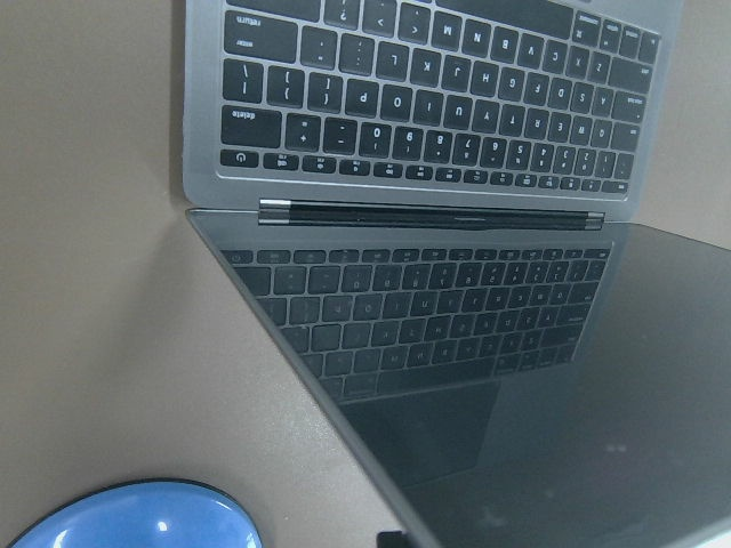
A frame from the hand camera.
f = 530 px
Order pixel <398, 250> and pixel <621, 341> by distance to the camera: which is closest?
Pixel <621, 341>.

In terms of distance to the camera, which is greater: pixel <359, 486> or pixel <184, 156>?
Pixel <359, 486>.

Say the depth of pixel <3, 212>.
8 inches.

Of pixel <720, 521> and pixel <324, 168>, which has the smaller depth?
Pixel <720, 521>.

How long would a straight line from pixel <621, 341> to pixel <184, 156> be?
7 inches.

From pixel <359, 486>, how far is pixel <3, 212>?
9 inches.

